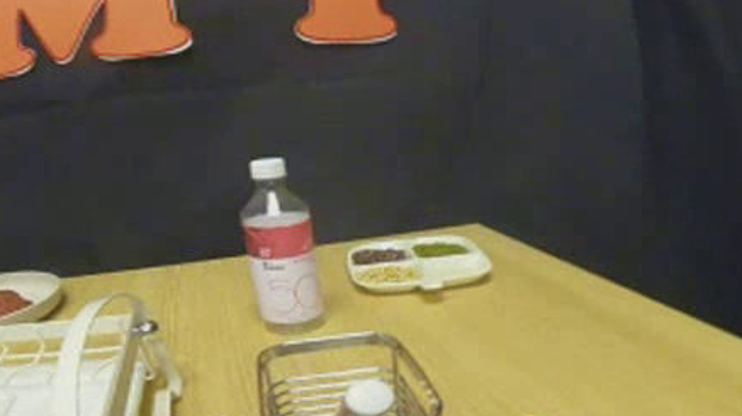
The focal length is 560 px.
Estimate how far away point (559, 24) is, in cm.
79.8
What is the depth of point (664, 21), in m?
0.756
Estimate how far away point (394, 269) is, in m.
0.629
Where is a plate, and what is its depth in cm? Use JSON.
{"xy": [445, 270], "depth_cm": 60.9}
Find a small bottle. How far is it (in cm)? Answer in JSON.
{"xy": [279, 216], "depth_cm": 46.7}
